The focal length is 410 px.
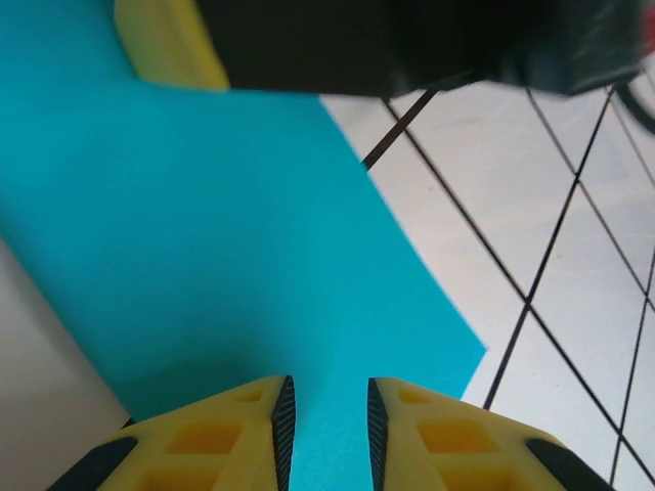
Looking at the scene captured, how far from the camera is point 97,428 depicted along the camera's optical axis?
8.5cm

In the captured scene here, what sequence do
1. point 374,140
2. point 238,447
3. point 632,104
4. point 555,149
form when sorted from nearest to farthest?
point 238,447 → point 374,140 → point 555,149 → point 632,104

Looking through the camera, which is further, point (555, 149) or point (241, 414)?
point (555, 149)

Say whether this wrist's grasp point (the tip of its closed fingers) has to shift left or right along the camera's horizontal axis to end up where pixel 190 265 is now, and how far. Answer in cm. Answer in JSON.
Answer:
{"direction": "left", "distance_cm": 3.5}

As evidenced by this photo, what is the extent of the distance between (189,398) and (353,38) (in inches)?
3.38

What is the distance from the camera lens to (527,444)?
0.200ft

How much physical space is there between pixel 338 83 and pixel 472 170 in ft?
0.395

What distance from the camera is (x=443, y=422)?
6.9cm

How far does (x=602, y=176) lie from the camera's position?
25.6 cm

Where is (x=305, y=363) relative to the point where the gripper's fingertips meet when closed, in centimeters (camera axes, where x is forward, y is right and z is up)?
(2.2, -0.7, 0.1)

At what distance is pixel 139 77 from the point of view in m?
0.102

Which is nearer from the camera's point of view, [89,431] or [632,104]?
[89,431]

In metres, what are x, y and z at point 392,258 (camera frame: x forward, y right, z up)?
(0.142, 0.023, -0.004)

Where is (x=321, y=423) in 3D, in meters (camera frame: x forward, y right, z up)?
(0.115, -0.001, -0.050)

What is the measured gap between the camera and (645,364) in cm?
24.2

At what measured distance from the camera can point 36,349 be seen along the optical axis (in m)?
0.082

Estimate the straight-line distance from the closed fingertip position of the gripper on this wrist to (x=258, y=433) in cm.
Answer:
3.1

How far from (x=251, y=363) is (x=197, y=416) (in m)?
0.037

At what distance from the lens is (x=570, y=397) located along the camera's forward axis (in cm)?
19.1

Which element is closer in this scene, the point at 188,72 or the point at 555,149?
the point at 188,72

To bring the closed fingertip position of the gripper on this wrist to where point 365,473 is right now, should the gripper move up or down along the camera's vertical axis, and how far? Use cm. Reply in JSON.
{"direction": "down", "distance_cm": 3.3}

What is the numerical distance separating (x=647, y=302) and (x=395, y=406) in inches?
10.70

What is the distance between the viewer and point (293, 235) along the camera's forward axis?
12.1 centimetres

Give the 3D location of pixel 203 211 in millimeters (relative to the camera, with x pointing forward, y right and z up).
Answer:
(106, -32, 10)

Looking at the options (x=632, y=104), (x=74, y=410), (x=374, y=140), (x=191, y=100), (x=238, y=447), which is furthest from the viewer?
(x=632, y=104)

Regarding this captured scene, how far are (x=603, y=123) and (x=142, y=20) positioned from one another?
29.7 centimetres

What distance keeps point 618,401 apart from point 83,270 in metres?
0.258
